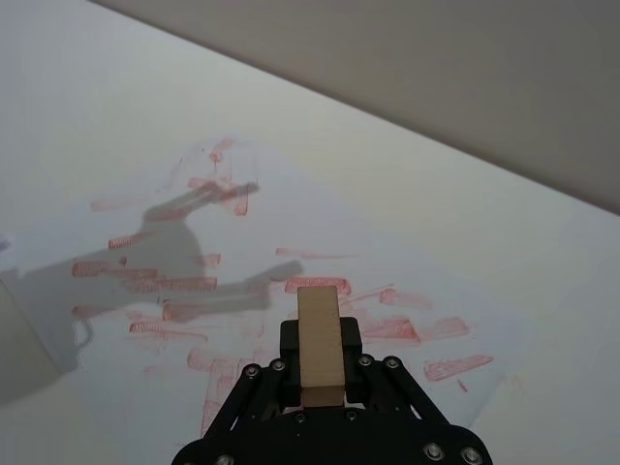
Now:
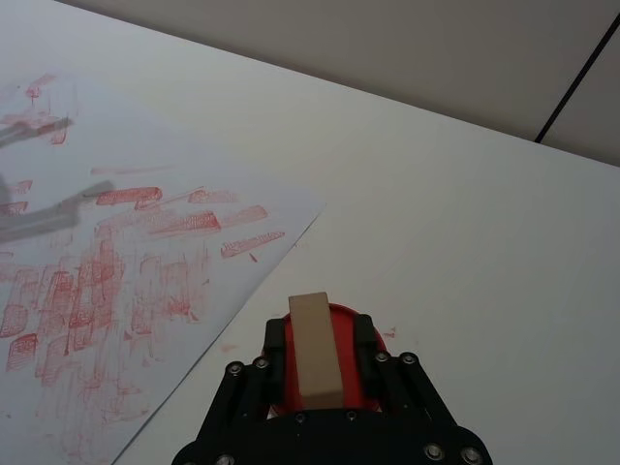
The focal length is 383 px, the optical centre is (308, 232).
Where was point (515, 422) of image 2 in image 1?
out of view
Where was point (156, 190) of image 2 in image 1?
[344, 283]
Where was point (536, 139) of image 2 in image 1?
out of view
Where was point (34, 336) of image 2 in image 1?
hidden
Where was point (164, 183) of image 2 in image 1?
[352, 278]
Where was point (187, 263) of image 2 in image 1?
hidden
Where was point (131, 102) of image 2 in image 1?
[308, 175]
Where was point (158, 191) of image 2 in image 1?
[346, 284]
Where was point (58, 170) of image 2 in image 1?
[244, 245]
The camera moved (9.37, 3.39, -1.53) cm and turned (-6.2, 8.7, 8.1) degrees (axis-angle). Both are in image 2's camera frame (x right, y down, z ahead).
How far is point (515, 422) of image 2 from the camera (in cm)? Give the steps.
In image 1: out of view, so can't triangulate
Depth ≈ 18.6 cm
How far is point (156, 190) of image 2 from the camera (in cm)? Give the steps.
In image 1: (344, 283)
Lens distortion: small
With the camera's turn undone = (344, 283) rotated by (6.2, -8.7, -8.1) degrees = (290, 240)
Shift in x = 290 - 156 = 134 px
Pixels from centre = 290 - 308 = -18 px
Depth = (focal length × move right - pixels from centre × move ahead) / shift = (383 × 9.37 - (-18) × (-1.53)) / 134 = (3588.71 - 27.54) / 134 = 3561.17 / 134 = 26.6 cm
